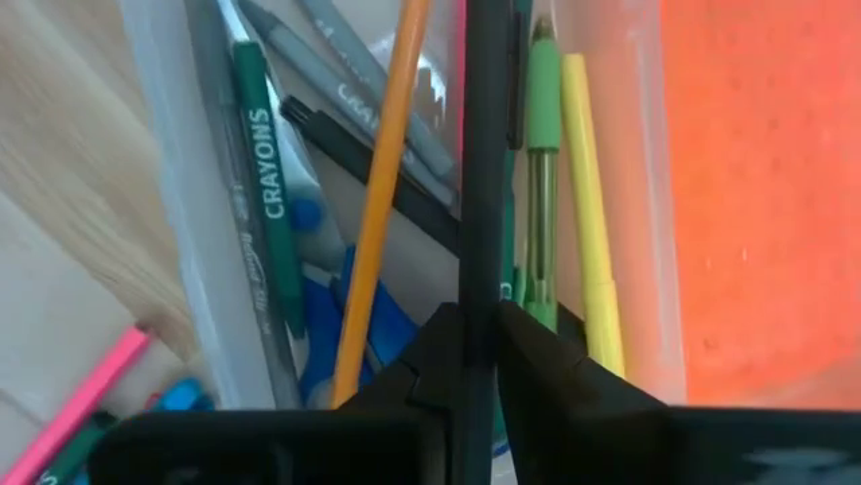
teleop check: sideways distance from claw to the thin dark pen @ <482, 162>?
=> Right by 0.1 cm
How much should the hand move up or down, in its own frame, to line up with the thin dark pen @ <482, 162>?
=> Up by 3.8 cm
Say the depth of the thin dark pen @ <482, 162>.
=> 10.0 cm
